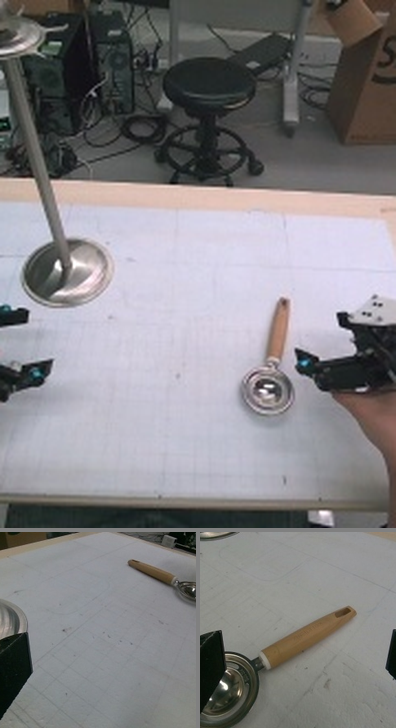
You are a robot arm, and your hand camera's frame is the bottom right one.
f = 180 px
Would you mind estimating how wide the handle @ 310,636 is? 0.022 meters
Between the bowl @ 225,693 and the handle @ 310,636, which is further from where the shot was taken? the handle
